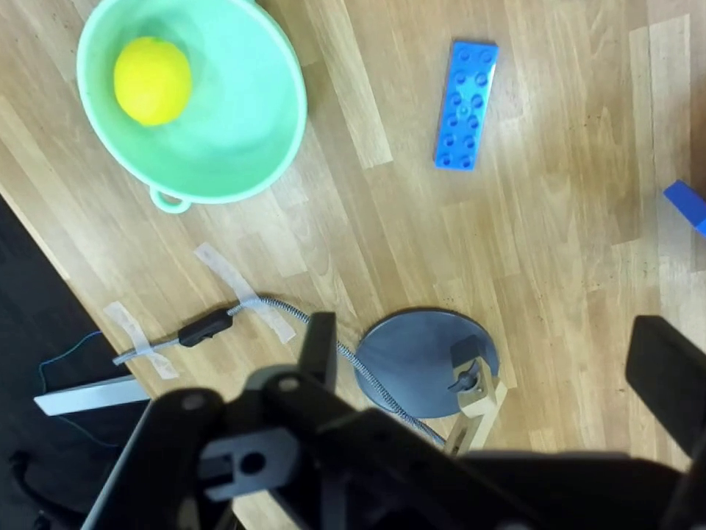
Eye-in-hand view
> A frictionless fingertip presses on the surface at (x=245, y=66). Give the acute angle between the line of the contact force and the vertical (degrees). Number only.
3
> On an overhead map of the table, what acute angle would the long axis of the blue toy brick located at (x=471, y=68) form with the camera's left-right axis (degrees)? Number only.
85
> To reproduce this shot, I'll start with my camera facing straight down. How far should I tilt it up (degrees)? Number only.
33
